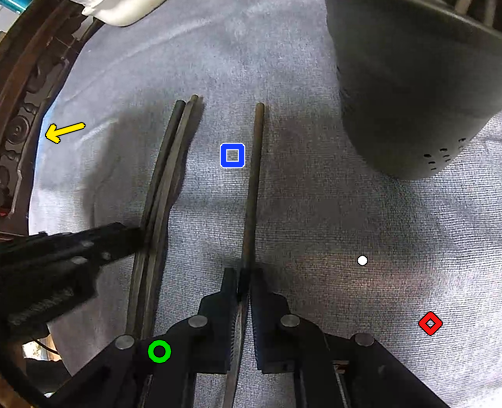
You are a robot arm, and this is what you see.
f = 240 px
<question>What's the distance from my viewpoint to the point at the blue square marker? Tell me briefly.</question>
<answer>Its depth is about 141 mm.</answer>
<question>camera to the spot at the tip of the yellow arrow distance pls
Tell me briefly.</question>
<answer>The spot at the tip of the yellow arrow sits about 291 mm away.</answer>
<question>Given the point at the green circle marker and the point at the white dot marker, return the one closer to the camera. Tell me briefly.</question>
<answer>The nearer one is the point at the green circle marker.</answer>
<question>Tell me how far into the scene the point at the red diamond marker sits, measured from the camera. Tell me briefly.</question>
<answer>Estimated at 82 mm.</answer>
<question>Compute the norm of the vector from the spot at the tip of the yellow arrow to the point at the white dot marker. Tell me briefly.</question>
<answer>roughly 471 mm</answer>
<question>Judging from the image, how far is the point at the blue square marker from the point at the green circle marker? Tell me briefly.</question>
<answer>It comes to 112 mm.</answer>
